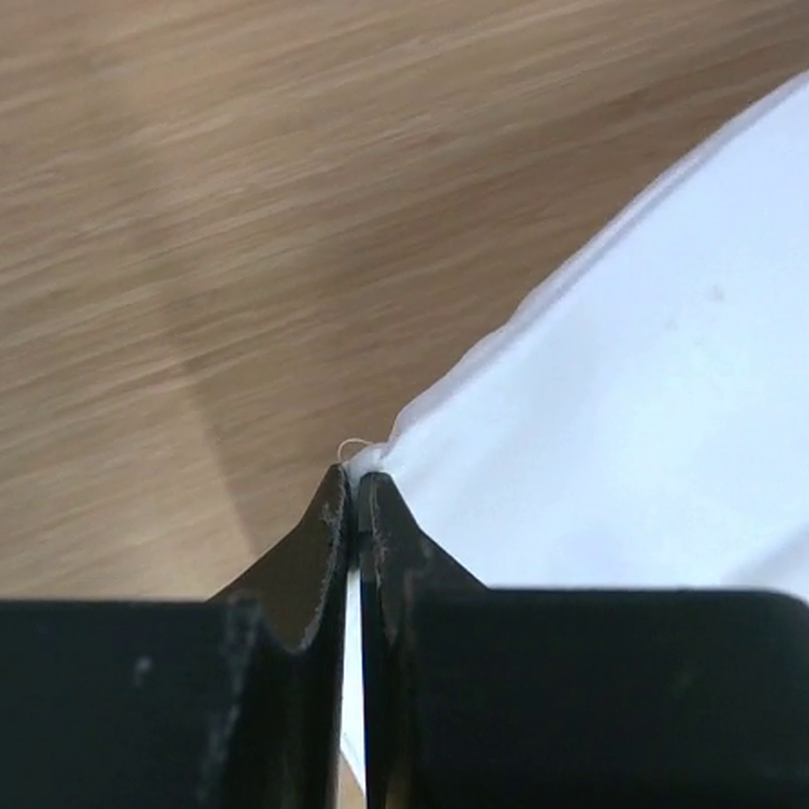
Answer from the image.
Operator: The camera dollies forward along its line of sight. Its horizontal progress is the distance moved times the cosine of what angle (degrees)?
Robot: 76
